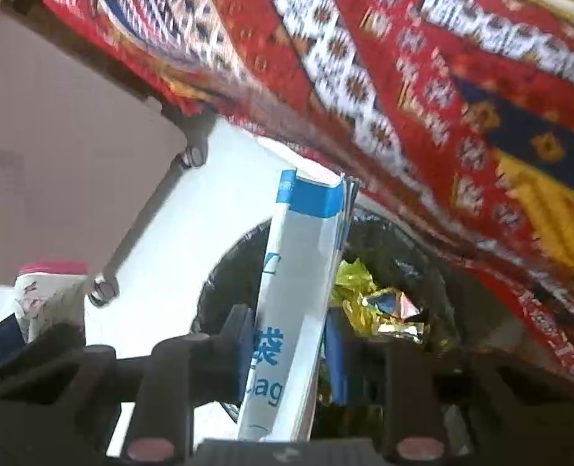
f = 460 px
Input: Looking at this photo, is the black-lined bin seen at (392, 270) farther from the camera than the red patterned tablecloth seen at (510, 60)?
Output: Yes.
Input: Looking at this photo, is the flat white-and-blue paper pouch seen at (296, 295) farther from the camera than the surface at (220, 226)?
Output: No.
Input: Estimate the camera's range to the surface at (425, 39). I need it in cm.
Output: 20.7 cm.
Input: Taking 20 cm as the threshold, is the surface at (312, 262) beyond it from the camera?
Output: No.
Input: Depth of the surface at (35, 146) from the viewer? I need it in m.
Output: 0.718 m.
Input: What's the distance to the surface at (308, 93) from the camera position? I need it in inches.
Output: 9.2 in.
